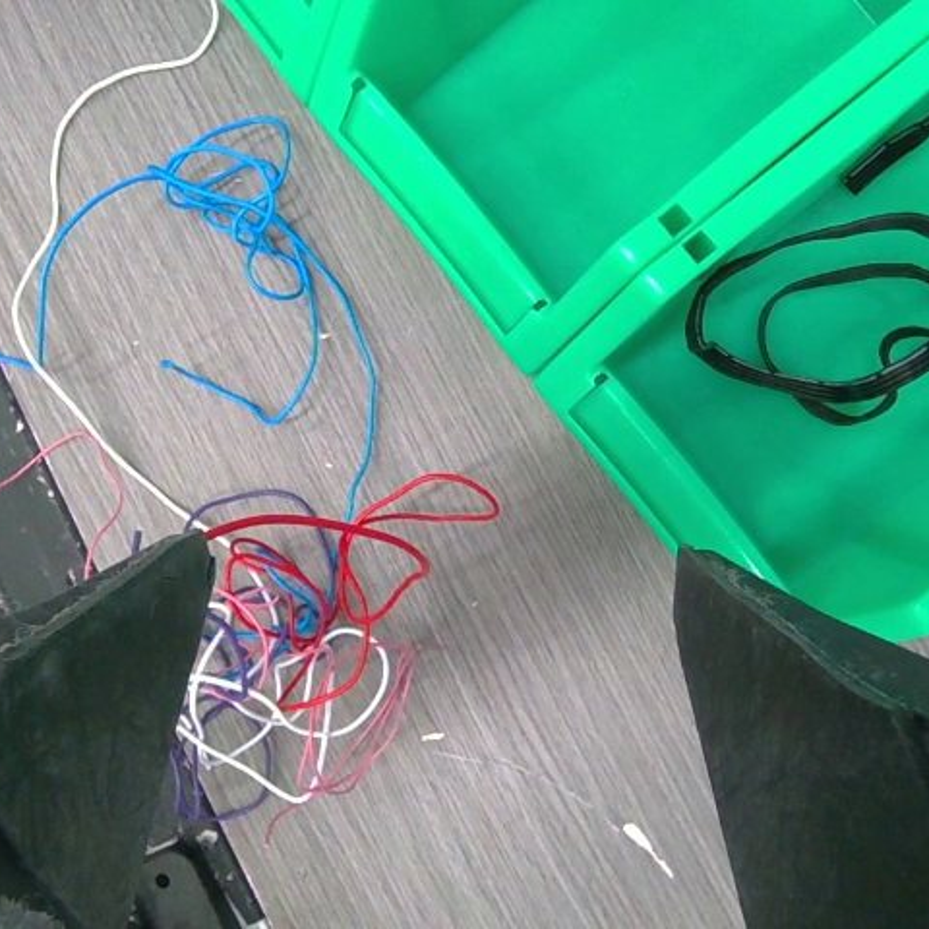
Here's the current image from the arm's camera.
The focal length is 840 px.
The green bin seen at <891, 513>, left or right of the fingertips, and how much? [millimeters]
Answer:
right by 149 mm
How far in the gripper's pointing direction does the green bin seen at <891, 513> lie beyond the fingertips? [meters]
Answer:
0.083 m
